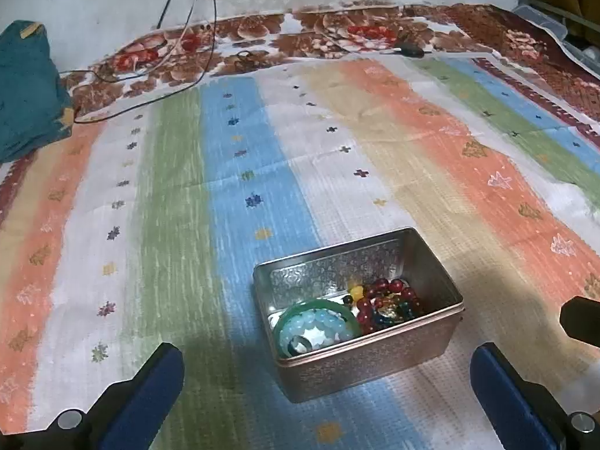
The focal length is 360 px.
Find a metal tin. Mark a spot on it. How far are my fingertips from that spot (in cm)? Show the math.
Where the fingertips would meet: pixel (326, 342), depth ≈ 13.1 cm
Metal tin: pixel (325, 273), depth ≈ 30.7 cm
Forward = object depth − fingertip depth = 30.7 − 13.1 = 17.6 cm
Right of the fingertips ≈ -0.1 cm
Down from the fingertips ≈ -1.4 cm
Distance = √(forward² + right² + down²) = √(17.6² + (-0.1)² + (-1.4)²) = 17.7 cm
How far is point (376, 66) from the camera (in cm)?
74.8
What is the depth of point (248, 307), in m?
0.321
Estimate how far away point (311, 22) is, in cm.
88.1
